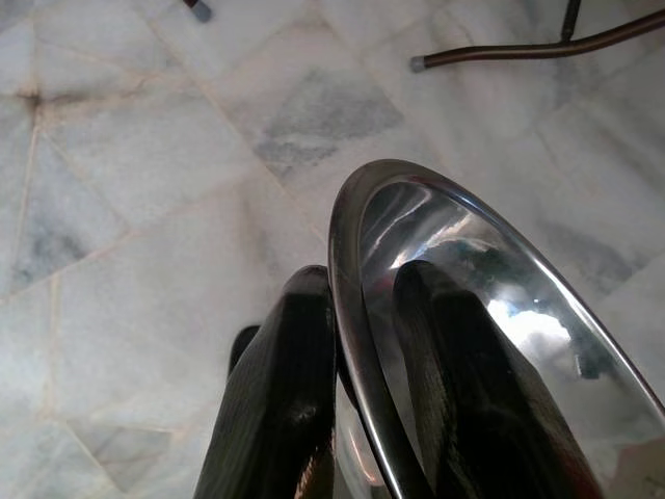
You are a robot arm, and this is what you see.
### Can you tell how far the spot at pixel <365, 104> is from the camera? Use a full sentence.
From where the picture was taken, the spot at pixel <365, 104> is about 76.8 cm away.

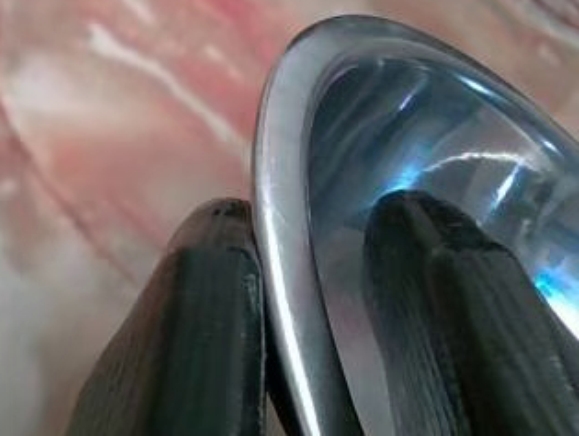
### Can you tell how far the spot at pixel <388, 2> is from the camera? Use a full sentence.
From where the picture was taken, the spot at pixel <388, 2> is about 36.3 cm away.

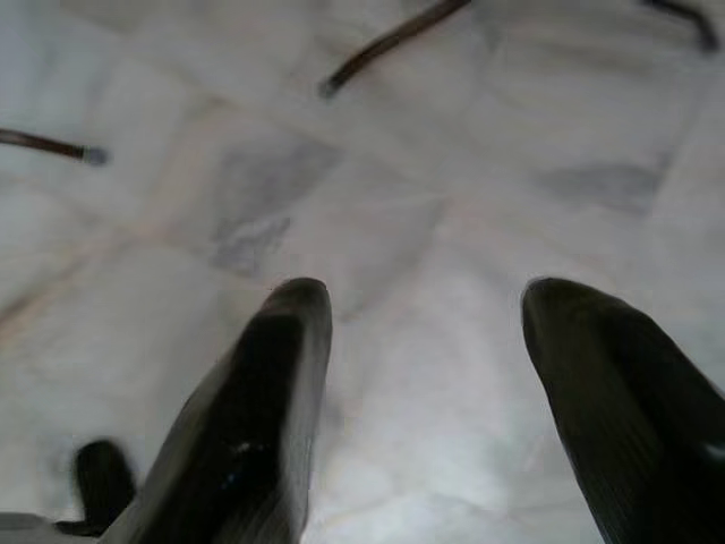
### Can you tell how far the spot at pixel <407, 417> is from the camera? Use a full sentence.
From where the picture was taken, the spot at pixel <407, 417> is about 65.3 cm away.

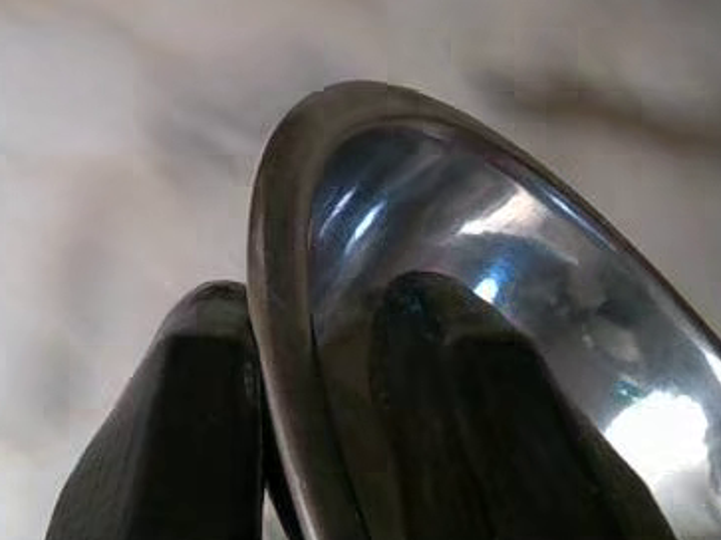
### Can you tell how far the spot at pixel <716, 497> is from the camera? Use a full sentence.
From where the picture was taken, the spot at pixel <716, 497> is about 20.4 cm away.

